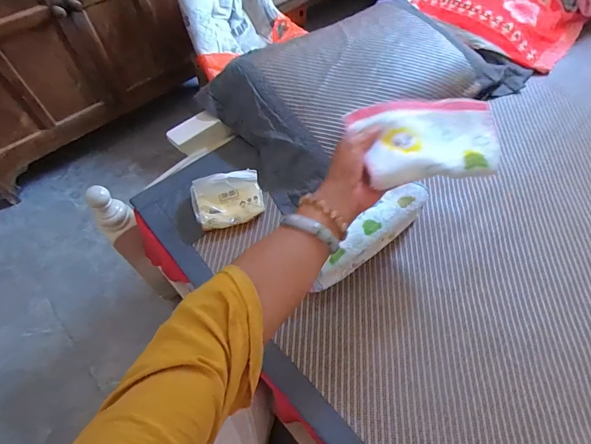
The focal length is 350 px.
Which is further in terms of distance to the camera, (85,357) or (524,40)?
(85,357)

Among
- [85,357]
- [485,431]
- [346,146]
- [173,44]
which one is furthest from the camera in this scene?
[173,44]

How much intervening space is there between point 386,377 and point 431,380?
0.217ft

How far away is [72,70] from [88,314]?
0.811 m

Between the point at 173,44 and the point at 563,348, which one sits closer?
the point at 563,348

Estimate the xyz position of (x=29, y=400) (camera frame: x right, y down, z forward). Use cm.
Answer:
(-78.7, 52.7, 106.1)

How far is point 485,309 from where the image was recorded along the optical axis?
23.08 inches

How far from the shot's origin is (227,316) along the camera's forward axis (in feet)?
1.015

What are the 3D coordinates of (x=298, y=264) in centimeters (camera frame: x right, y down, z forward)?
(0.4, 4.7, 39.1)

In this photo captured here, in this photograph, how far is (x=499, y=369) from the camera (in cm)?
52.7

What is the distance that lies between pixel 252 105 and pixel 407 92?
0.334m

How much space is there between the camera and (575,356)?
54.3 cm

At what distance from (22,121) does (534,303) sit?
1627 mm

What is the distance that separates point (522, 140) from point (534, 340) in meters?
0.439

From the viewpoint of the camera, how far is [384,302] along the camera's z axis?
59.6 cm

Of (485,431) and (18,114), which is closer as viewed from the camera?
(485,431)

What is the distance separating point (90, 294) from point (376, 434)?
1.020 meters

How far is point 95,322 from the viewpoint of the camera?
1.135 m

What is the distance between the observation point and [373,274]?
24.35 inches

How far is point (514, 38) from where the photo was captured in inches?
35.90

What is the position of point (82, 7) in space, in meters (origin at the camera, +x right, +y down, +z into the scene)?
(-0.690, -0.692, 1.155)

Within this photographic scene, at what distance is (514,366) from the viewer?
533 mm

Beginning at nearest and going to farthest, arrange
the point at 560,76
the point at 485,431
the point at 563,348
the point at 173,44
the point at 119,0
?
1. the point at 485,431
2. the point at 563,348
3. the point at 560,76
4. the point at 119,0
5. the point at 173,44
